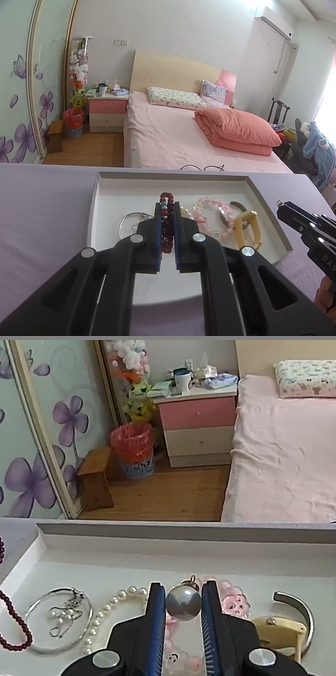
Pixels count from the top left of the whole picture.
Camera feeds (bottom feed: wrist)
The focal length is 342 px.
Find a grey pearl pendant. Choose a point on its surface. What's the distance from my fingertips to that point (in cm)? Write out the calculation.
Where the fingertips would meet: pixel (186, 601), depth ≈ 12.9 cm
Grey pearl pendant: pixel (183, 603), depth ≈ 12.2 cm
Ahead = object depth - fingertip depth = 12.2 - 12.9 = -0.7 cm
Right of the fingertips ≈ -0.1 cm
Down from the fingertips ≈ -0.1 cm
Distance = √(ahead² + right² + down²) = √((-0.7)² + (-0.1)² + (-0.1)²) = 0.7 cm
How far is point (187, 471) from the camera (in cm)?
201.8
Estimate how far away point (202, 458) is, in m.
2.000
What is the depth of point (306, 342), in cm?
172.5
